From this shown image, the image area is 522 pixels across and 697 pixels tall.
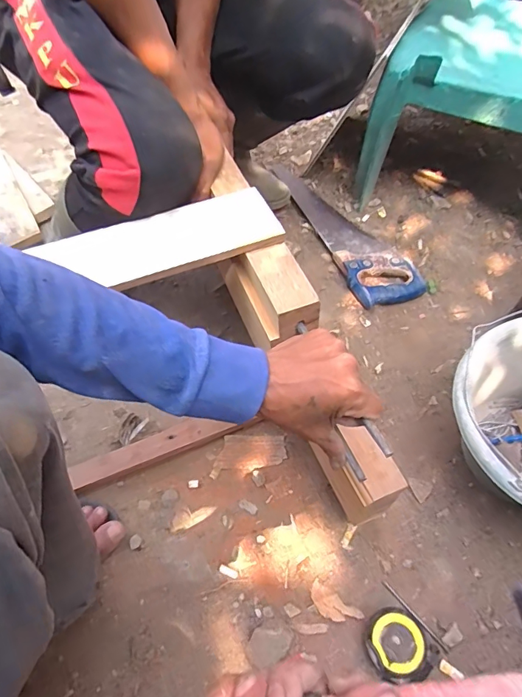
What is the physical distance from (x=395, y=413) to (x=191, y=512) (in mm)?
340

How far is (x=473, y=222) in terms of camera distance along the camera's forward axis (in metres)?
0.877

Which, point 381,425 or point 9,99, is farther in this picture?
point 9,99

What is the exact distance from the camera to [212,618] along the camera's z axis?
554 millimetres

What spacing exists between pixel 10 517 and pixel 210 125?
18.98 inches

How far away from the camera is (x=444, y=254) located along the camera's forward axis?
83.2 cm

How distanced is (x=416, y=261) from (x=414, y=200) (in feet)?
0.546

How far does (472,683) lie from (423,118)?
1.114m

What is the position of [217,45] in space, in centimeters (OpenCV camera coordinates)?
(-6.2, -43.1, 62.5)

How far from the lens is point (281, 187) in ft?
2.946

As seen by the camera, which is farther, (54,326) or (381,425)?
(381,425)

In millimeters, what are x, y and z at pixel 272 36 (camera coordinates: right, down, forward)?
(16, -410, 577)

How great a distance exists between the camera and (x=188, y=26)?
0.590 m

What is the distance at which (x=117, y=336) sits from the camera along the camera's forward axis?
33.2 centimetres

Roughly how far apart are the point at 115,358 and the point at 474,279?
2.261ft

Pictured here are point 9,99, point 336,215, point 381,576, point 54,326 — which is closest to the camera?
point 54,326

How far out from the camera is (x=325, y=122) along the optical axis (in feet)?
3.535

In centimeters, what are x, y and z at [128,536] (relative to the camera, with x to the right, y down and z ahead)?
(-18.5, 26.1, 60.9)

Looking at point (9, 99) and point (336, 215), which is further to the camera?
point (9, 99)

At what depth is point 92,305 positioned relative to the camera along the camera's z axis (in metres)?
0.325

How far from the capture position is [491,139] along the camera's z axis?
3.229 ft

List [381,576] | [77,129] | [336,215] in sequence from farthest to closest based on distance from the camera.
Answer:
[336,215], [381,576], [77,129]

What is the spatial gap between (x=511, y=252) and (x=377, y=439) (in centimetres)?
63.6
